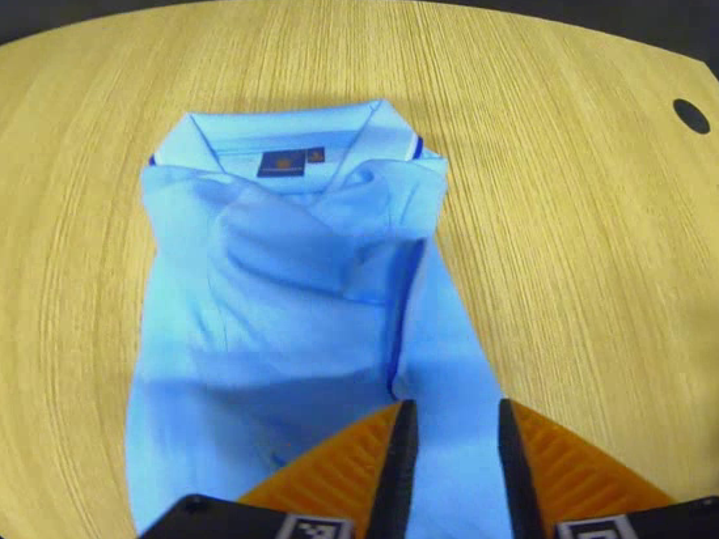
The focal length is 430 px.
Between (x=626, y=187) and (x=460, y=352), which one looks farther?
(x=626, y=187)

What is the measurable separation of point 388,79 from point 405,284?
20.5 cm

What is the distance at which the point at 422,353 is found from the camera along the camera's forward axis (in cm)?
22.2

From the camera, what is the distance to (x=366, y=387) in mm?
214

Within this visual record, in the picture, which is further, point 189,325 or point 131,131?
point 131,131

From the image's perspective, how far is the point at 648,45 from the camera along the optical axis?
379 millimetres

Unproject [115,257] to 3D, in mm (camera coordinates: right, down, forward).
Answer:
(-164, -5, 245)

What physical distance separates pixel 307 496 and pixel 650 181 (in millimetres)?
360

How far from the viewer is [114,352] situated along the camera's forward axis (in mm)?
223

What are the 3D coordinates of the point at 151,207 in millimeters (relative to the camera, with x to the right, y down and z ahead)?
(-140, -42, 251)

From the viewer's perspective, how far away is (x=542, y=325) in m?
0.24

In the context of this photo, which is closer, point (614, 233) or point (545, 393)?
point (545, 393)

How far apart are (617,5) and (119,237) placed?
0.56 meters

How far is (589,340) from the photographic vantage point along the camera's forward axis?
23.5 centimetres

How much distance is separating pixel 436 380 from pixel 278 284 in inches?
4.17

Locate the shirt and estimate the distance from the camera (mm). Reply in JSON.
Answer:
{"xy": [275, 305], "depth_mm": 233}

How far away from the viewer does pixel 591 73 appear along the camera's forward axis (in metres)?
0.34

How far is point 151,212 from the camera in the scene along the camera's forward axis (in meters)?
0.25
